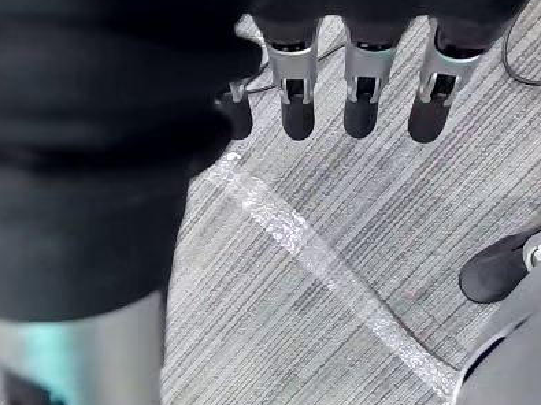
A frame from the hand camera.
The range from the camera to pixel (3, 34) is 0.045 m.
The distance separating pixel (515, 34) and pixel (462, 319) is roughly 0.388 m.
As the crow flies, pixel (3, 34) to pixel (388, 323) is 0.604 m.
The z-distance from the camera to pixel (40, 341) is 0.062 m.
